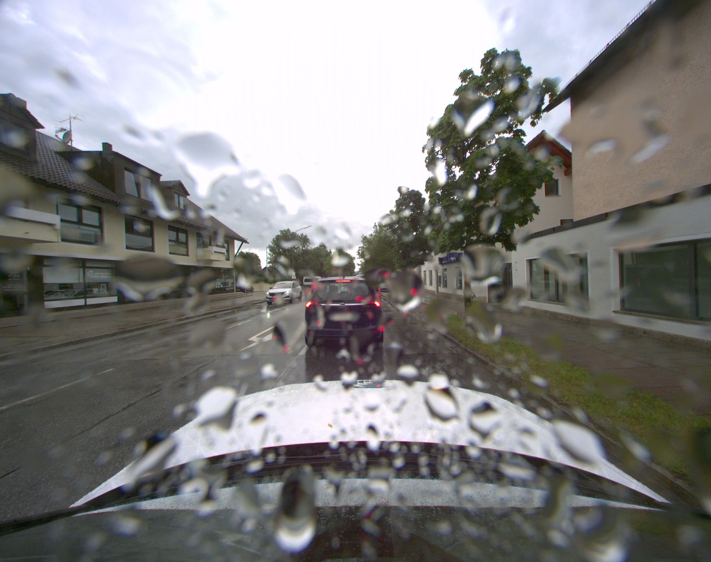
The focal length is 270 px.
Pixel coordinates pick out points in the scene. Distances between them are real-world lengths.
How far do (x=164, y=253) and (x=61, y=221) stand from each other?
7.86m

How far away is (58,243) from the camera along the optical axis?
1181 cm

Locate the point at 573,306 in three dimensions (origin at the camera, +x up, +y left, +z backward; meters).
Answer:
(-0.82, -6.49, -8.09)

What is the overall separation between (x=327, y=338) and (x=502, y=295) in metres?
17.6

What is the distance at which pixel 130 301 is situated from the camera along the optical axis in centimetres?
1647

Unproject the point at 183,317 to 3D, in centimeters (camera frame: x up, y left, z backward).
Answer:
(-176, 822, -1234)

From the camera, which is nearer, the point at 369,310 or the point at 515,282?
the point at 369,310

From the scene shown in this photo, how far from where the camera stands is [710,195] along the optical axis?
474 centimetres

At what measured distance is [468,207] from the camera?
6.24m

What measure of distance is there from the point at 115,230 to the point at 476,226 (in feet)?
64.6

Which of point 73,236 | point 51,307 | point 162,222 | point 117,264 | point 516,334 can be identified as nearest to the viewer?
point 516,334

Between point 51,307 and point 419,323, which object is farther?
point 51,307

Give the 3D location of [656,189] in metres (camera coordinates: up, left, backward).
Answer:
(2.88, -9.60, -8.63)

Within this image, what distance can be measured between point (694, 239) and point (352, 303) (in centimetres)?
669

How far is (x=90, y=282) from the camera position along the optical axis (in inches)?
574

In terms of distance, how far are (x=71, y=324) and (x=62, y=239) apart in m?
4.16

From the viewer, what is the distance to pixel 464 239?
7.10 metres

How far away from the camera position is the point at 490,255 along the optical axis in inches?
619

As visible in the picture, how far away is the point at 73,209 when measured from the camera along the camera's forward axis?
13714mm

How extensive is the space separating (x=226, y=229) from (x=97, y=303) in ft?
52.3

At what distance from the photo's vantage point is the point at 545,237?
9265mm

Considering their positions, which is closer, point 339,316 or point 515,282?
point 339,316

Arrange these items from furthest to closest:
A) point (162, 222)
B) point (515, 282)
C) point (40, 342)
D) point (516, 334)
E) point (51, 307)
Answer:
1. point (162, 222)
2. point (51, 307)
3. point (515, 282)
4. point (40, 342)
5. point (516, 334)
